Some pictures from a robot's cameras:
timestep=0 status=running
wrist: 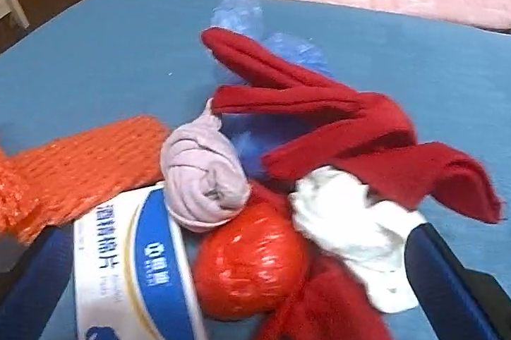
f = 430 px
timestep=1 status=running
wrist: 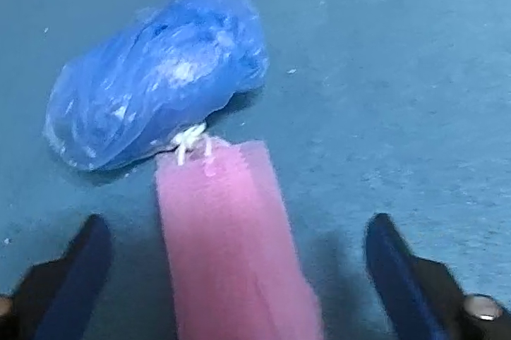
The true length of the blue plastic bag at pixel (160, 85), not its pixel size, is 9.8 centimeters.
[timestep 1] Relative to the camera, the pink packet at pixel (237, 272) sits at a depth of 11.8 centimeters.
